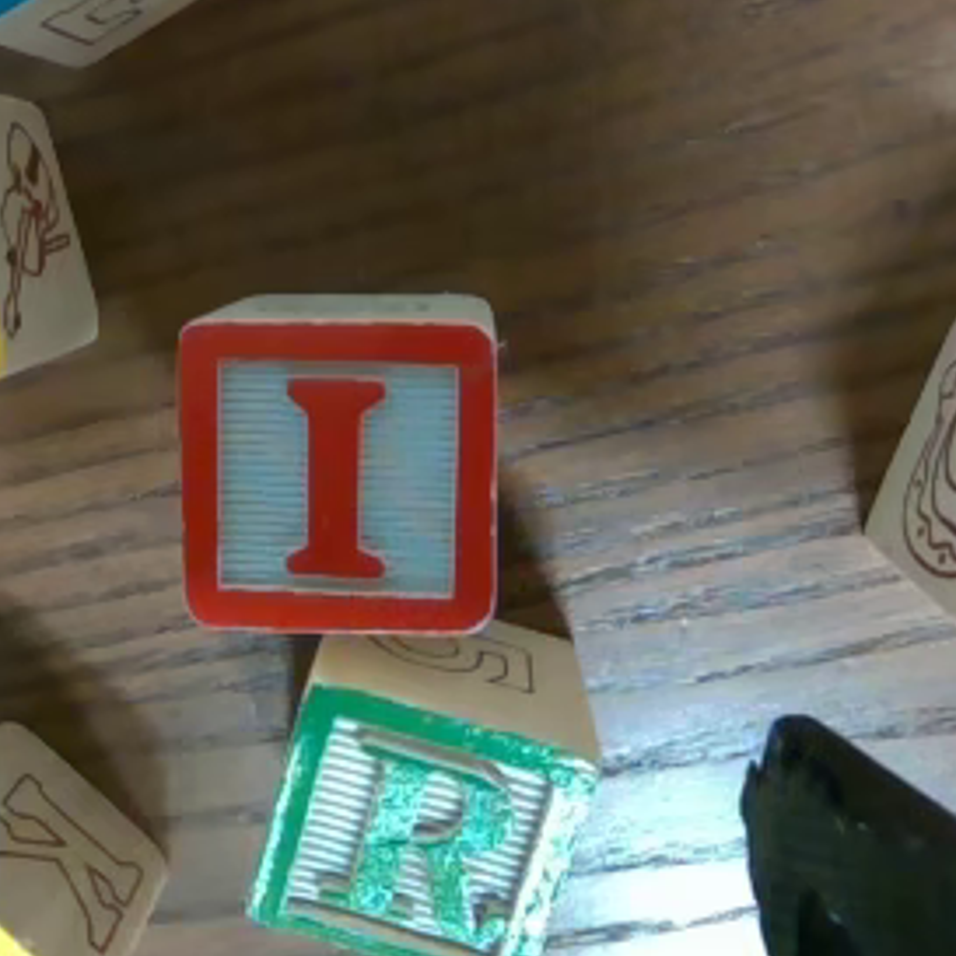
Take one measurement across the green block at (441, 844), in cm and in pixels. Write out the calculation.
Physical size ≈ 2.9 cm
Edge pixels: (283, 800), (563, 878)
Apparent size = √((563 − 283)² + (878 − 800)²) = 291 px
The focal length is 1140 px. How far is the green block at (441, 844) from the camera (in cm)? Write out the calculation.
Distance = focal length × physical size / apparent size = 1140 × 2.9 / 291 = 11.4 cm
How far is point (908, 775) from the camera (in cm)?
13.8
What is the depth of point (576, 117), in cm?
13.0
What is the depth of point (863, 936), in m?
0.07
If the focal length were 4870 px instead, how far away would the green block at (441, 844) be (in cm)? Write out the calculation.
Distance = focal length × physical size / apparent size = 4870 × 2.9 / 291 = 48.5 cm
